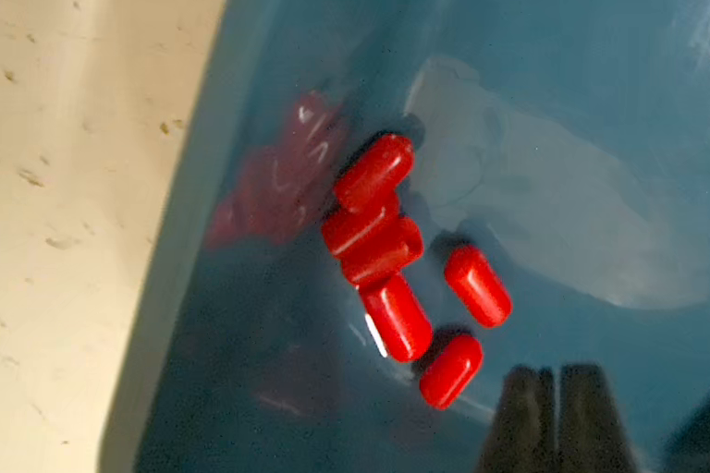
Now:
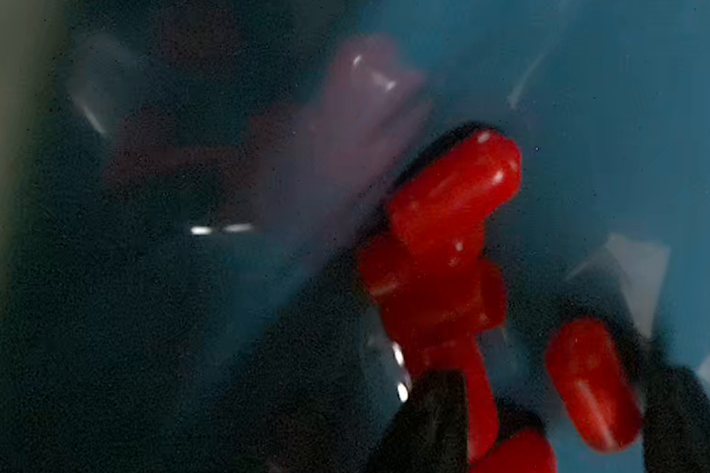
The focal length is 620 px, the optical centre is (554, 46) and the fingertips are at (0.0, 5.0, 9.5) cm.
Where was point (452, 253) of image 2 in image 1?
[380, 215]
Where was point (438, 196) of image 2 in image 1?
[364, 181]
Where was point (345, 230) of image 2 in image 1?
[313, 208]
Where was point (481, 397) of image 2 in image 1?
[413, 310]
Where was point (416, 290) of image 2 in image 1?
[361, 245]
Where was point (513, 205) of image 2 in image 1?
[412, 175]
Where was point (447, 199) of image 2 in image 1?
[370, 181]
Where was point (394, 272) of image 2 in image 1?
[346, 236]
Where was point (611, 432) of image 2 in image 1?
[495, 311]
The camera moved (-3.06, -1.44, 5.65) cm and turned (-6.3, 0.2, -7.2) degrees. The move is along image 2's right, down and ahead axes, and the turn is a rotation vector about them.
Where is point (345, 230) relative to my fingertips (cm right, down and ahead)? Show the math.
In image 1: (313, 208)
Lens distortion: small
With the camera's turn undone = (313, 208) rotated by (6.3, -0.2, 7.2) degrees = (301, 107)
Disparity in y = 107 - 230 = -123 px
Pixels from centre = 107 - 46 = 61 px
Depth = (focal length × move down - pixels from centre × move ahead) / disparity = (620 × (-1.44) - 61 × 5.65) / (-123) = (-892.8 - 344.65) / (-123) = -1237.45 / (-123) = 10.1 cm
Right of the camera ≈ -3.4 cm
Down from the camera ≈ 2.8 cm
Offset = (right, down, depth) - fingertips = (-3.4, 2.8, 10.1) - (0.0, 5.0, 9.5) = (-3.4, -2.2, 0.6) cm
Would the fingertips close on that exact spot? no
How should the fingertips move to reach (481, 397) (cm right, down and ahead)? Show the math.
In image 1: (413, 310)
Lens distortion: small
With the camera's turn undone = (413, 310) rotated by (6.3, -0.2, 7.2) degrees = (389, 214)
Disparity in y = 214 - 397 = -183 px
Pixels from centre = 214 - 46 = 168 px
Depth = (focal length × move down - pixels from centre × move ahead) / disparity = (620 × (-1.44) - 168 × 5.65) / (-183) = (-892.8 - 949.2) / (-183) = -1842 / (-183) = 10.1 cm
Right of the camera ≈ -1.2 cm
Down from the camera ≈ 5.4 cm
Offset = (right, down, depth) - fingertips = (-1.2, 5.4, 10.1) - (0.0, 5.0, 9.5) = (-1.2, 0.4, 0.6) cm
Would the fingertips close on that exact spot? yes
